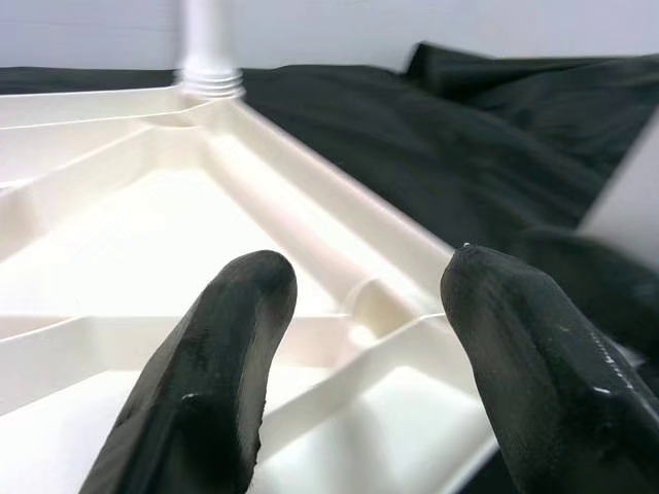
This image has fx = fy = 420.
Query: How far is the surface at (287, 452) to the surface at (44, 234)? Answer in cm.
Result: I'd say 18.7 cm.
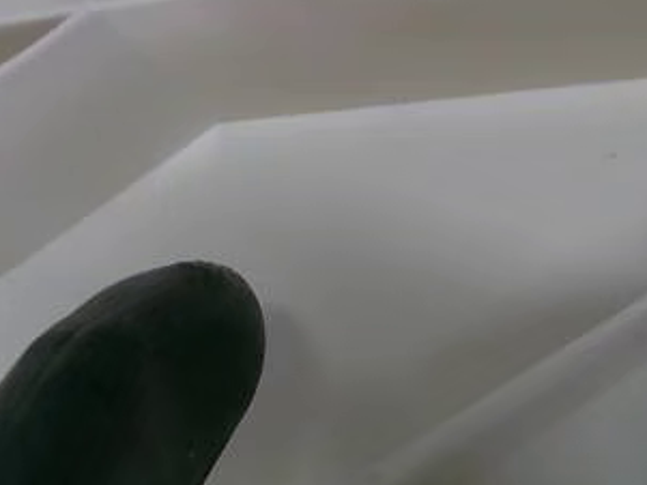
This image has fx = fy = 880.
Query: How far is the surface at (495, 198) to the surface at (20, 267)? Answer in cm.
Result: I'd say 7.2 cm.
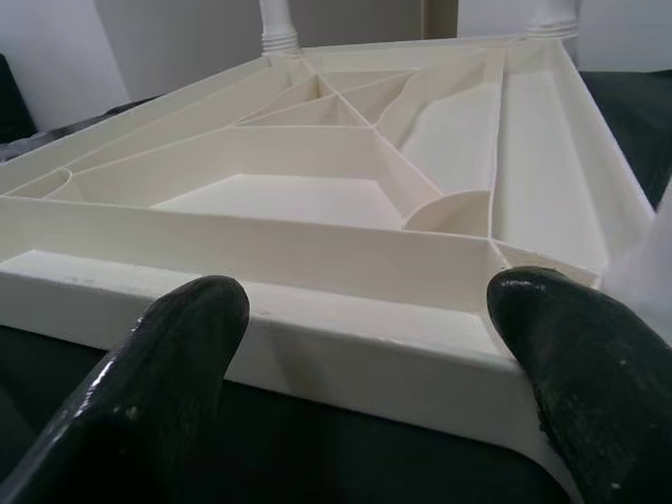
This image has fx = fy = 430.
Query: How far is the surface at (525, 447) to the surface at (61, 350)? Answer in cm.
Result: I'd say 14.3 cm.
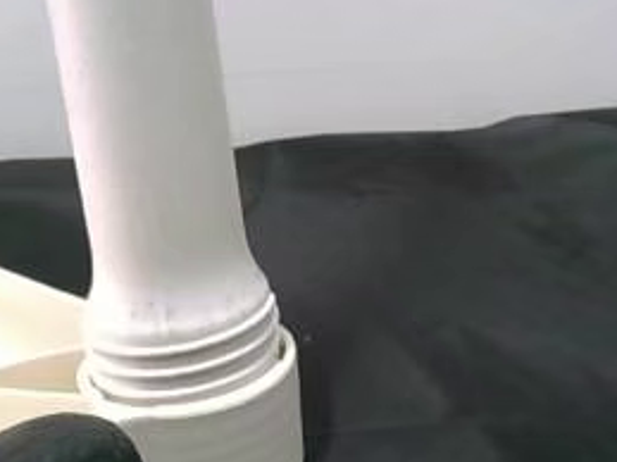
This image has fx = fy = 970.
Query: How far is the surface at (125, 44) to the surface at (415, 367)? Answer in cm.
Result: I'd say 13.7 cm.
